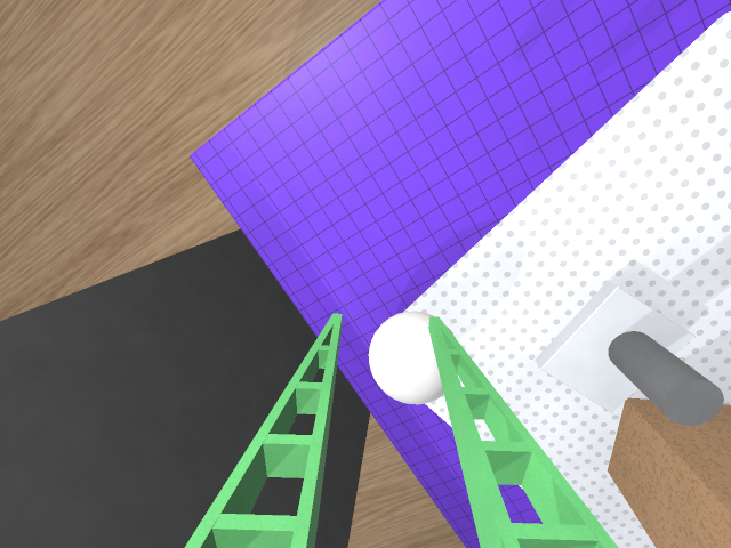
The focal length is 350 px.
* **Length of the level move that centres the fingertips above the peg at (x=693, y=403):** 164 mm
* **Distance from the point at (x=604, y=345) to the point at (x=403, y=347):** 139 mm
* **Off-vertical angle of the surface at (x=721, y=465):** 0 deg
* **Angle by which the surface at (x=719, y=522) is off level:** 90 deg
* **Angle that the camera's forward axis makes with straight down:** 19 deg
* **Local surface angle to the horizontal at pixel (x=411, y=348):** 39 deg
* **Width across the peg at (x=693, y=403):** 28 mm
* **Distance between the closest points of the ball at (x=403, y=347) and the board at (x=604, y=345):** 61 mm
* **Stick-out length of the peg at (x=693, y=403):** 55 mm
